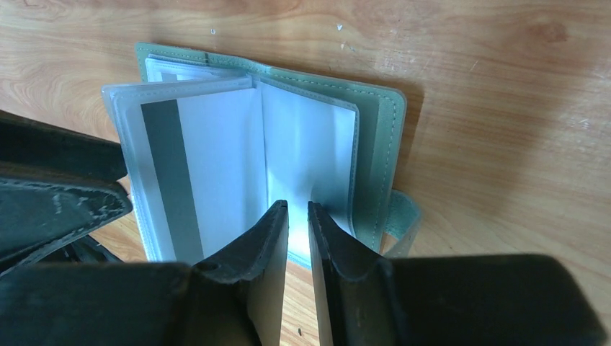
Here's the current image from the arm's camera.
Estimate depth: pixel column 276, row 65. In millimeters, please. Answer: 137 mm.
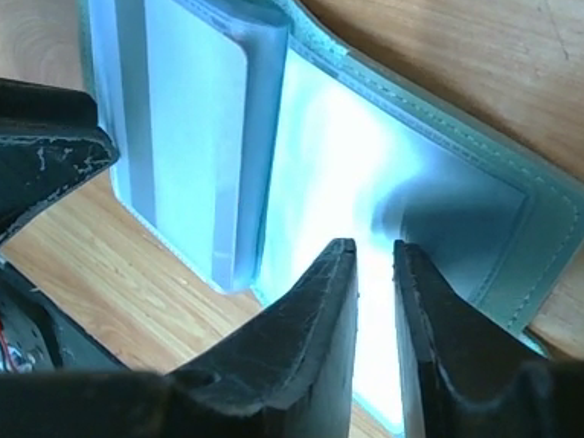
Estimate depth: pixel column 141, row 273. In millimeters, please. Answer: 288 mm.
